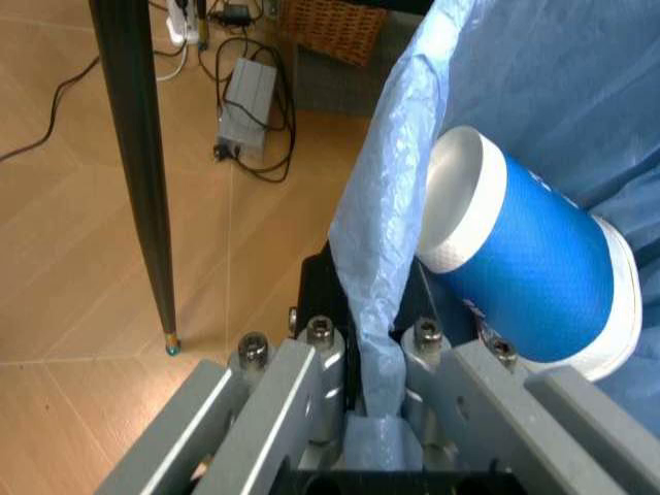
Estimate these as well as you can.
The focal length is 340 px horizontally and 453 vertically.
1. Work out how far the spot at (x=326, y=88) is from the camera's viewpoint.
Around 1.063 m.
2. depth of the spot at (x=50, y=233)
It's roughly 0.813 m from the lens.
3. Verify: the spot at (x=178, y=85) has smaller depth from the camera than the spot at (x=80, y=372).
no
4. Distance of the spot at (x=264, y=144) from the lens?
I'd estimate 1.028 m.
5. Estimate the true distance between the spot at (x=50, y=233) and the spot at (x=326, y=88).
0.807 m
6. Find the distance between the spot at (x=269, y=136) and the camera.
Approximately 1.043 m.
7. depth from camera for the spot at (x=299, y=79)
The depth is 1.045 m.
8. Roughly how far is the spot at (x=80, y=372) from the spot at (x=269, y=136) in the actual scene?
About 0.671 m apart.
